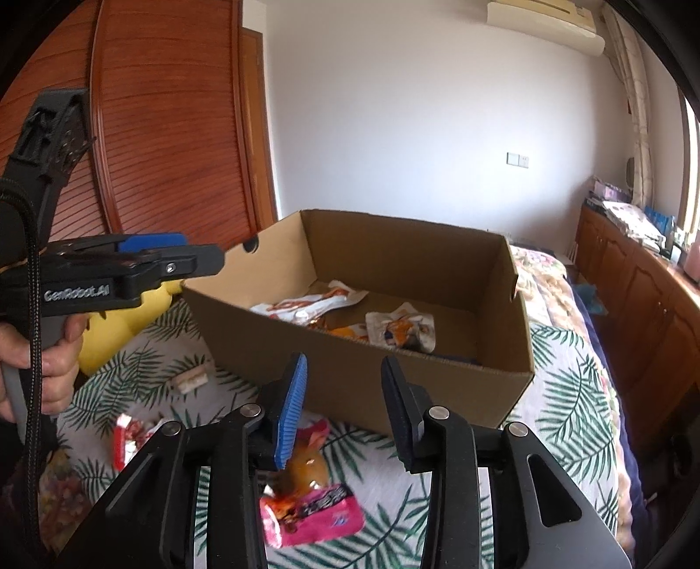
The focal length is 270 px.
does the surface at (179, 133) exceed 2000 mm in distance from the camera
No.
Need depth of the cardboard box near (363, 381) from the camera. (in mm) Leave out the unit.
178
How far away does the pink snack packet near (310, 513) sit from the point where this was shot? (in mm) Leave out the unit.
150
